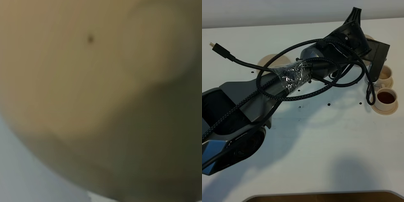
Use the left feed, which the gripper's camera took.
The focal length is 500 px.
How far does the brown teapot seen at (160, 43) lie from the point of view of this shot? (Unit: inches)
3.5 in
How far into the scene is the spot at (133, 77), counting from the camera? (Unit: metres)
0.093 m
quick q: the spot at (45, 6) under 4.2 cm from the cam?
no
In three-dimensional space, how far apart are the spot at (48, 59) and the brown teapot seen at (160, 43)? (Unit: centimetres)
2.2 cm
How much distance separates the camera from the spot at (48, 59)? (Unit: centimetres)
9.6 cm
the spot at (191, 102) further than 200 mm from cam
no
